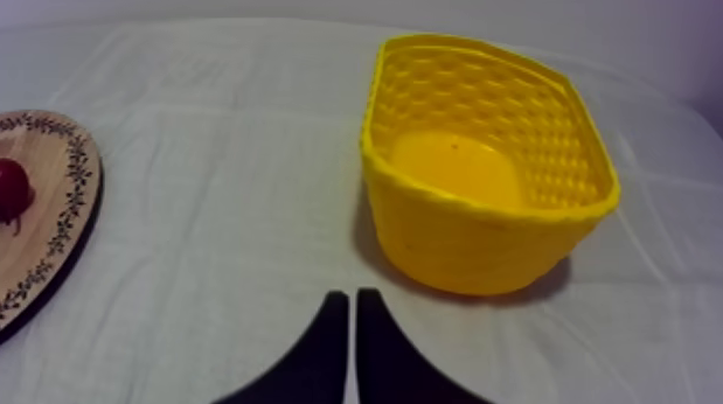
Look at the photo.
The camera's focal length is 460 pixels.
viewer distance to the spot at pixel (713,308) = 13.1 in
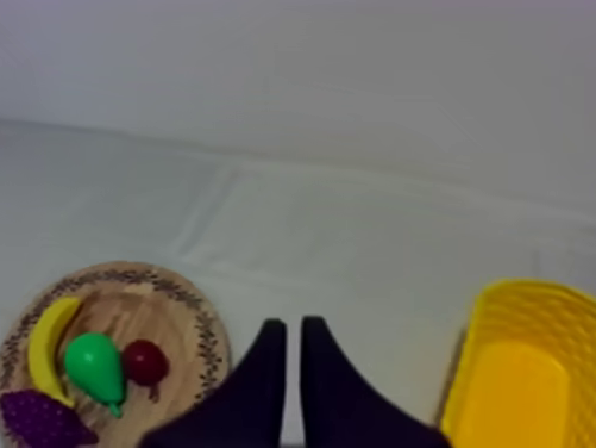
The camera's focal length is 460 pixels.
viewer distance to the spot at pixel (255,175) = 26.5 in
